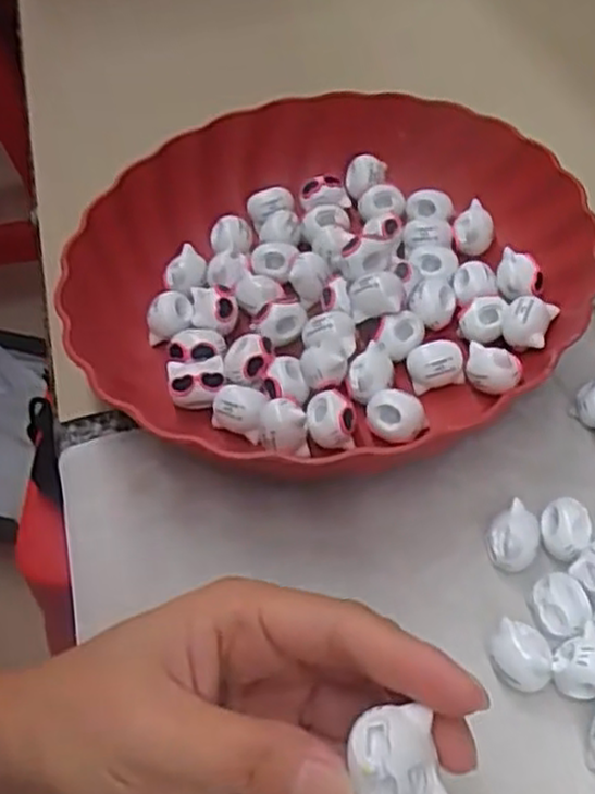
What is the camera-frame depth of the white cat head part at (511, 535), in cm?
32.8
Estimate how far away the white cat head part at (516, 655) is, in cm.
29.9
